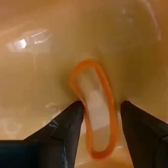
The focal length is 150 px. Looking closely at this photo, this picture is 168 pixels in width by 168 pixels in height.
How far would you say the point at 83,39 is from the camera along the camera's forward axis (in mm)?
92

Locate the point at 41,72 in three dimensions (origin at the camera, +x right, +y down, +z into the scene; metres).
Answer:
(-0.026, -0.007, 0.096)

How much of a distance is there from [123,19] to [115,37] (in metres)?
0.012

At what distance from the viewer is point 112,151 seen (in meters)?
0.116

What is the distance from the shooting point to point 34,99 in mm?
100

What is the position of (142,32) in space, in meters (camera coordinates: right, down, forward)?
(0.037, -0.032, 0.094)

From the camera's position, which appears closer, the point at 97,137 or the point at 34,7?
the point at 34,7

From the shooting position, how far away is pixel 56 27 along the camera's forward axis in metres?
0.088

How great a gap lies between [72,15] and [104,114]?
0.220 feet

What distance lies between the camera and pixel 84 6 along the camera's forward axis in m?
0.085

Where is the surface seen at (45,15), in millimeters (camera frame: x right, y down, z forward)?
(-21, -39, 86)

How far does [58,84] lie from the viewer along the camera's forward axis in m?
0.099

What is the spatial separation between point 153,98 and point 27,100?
87mm

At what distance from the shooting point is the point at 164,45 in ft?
0.321

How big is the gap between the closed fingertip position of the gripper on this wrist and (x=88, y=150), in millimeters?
35

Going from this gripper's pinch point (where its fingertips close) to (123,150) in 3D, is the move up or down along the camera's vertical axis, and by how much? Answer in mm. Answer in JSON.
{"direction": "down", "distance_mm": 34}

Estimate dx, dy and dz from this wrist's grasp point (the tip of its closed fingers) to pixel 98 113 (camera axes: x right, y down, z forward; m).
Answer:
(-0.004, 0.003, -0.003)

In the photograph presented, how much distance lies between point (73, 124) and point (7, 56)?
0.056m

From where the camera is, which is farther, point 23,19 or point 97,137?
point 97,137

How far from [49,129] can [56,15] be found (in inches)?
2.43

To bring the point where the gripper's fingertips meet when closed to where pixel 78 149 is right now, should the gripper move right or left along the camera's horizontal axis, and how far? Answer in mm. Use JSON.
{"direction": "left", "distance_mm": 19}

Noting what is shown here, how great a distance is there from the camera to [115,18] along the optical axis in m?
0.089

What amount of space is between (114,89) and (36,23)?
2.48 inches

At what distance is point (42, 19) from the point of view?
0.086 meters

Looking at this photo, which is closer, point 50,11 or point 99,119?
point 50,11
